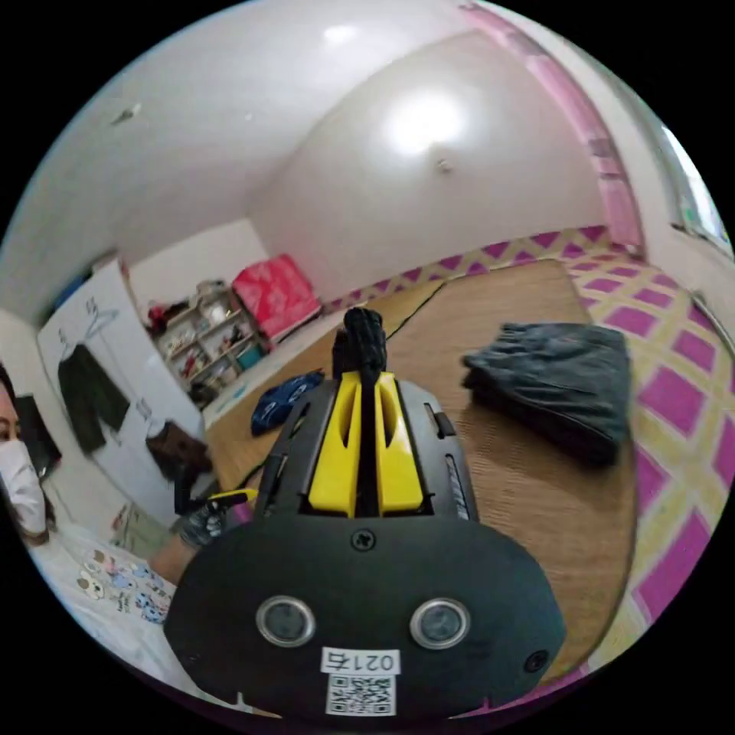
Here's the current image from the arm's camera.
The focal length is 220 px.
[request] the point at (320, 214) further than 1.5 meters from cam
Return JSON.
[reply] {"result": true}
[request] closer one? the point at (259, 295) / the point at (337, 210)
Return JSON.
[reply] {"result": "point at (337, 210)"}
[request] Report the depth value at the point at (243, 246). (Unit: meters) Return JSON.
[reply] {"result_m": 2.88}
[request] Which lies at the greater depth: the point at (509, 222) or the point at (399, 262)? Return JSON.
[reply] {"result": "point at (399, 262)"}
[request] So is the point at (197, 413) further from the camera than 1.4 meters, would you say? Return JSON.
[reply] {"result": true}
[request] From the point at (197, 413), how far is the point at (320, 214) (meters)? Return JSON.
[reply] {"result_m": 2.76}
